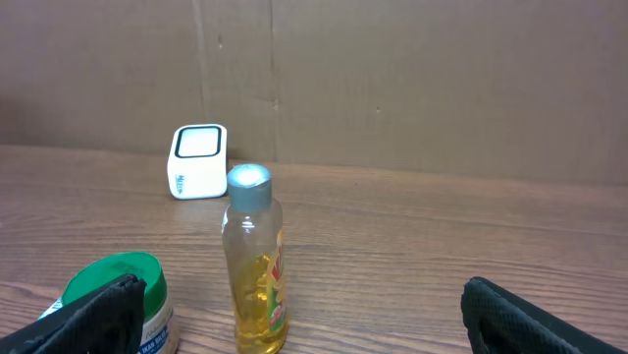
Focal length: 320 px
find the forward offset of the yellow bottle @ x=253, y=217 from the fingertips along the gripper's pointing direction
Answer: 0.120 m
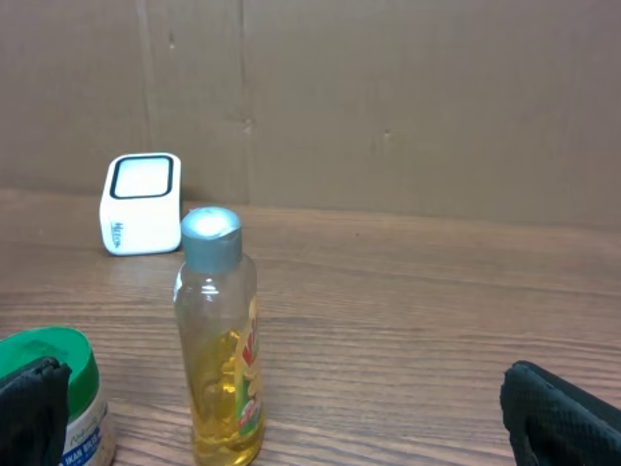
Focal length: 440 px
find the forward offset of the yellow bottle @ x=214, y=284 from the fingertips along the gripper's pointing direction
Answer: 0.120 m
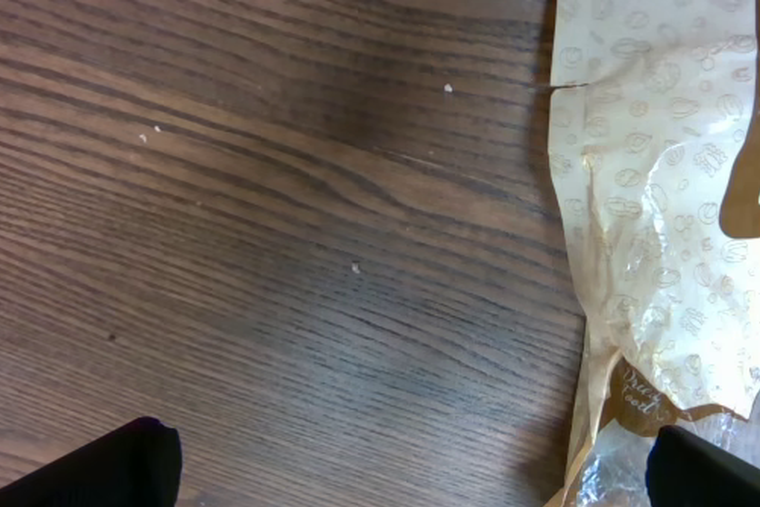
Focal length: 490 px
find the forward offset of the snack bag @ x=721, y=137 from the fingertips along the gripper's pointing direction
Answer: 0.044 m
